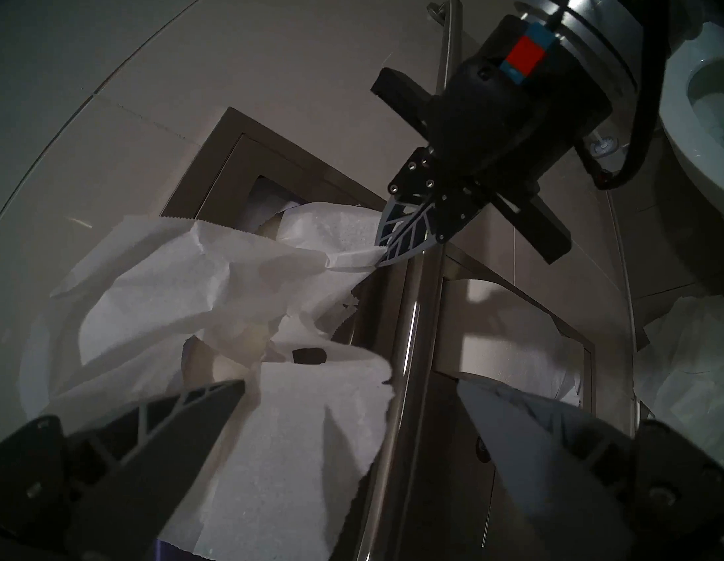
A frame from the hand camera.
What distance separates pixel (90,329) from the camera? Its depth is about 15.5 cm.
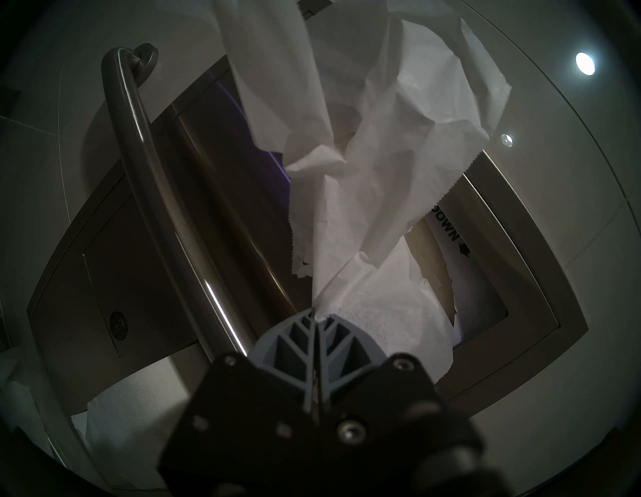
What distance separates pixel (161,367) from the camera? Its depth is about 20.6 cm.
